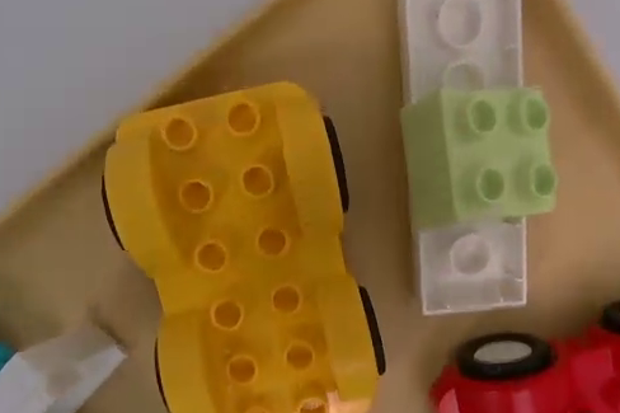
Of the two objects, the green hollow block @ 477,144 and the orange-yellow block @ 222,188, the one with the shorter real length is the green hollow block.
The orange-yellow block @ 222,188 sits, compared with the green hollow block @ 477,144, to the left in the photo.
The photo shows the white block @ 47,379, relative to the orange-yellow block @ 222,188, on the left.
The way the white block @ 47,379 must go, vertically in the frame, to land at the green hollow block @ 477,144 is up.
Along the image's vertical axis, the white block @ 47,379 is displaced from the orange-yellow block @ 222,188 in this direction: down.
